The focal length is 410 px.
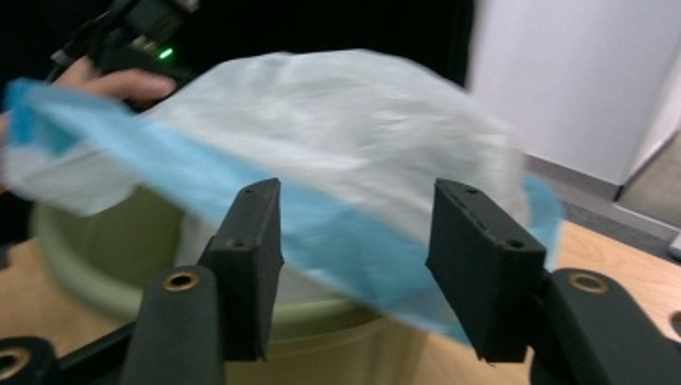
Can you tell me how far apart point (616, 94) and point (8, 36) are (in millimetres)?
1907

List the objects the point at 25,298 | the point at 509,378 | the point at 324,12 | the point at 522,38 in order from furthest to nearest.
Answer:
the point at 522,38, the point at 324,12, the point at 25,298, the point at 509,378

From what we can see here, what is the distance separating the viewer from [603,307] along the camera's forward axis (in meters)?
0.065

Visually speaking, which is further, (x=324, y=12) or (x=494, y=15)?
(x=494, y=15)

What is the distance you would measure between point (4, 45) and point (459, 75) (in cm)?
167.8

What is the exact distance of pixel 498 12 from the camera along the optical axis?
66.86 inches

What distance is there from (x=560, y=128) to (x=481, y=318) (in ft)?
6.178

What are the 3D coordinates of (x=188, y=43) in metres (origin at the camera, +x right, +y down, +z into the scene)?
(-0.425, -0.414, 1.104)

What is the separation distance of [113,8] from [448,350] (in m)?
0.379

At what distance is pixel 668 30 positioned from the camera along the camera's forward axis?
1.380m

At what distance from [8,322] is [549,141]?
1881 mm

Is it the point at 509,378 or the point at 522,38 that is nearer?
the point at 509,378

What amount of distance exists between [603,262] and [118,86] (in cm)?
48.6

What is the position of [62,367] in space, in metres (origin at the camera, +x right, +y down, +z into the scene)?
(-0.044, 0.028, 0.062)

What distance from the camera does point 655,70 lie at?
1442 millimetres

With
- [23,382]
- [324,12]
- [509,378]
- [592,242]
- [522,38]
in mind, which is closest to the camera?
[23,382]

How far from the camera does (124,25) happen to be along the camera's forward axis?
0.297m

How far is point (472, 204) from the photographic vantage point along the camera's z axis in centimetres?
9.3

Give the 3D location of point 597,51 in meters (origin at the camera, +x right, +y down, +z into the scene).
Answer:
(0.942, -0.519, 1.526)

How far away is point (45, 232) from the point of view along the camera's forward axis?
0.525ft

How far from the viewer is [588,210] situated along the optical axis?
1.628 metres

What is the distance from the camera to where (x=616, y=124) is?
158.3cm
